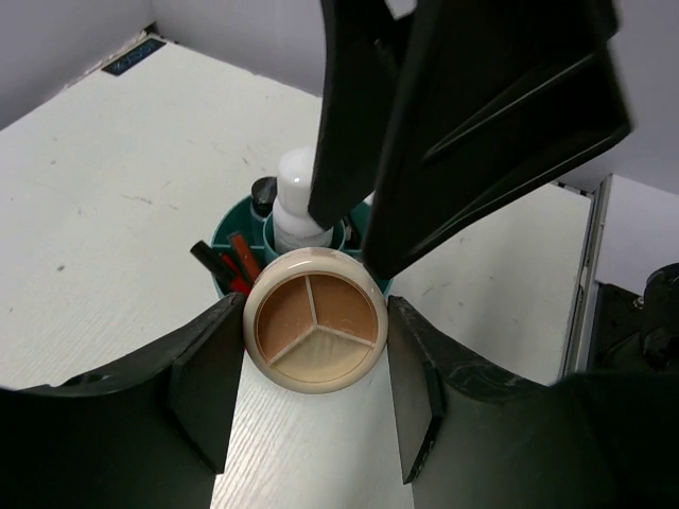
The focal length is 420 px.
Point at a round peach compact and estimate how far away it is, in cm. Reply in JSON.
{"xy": [314, 315], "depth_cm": 13.6}
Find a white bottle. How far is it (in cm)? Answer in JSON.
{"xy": [295, 230], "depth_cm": 28.1}
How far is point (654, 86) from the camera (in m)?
0.46
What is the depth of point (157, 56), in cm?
62.7
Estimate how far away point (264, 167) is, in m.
0.51
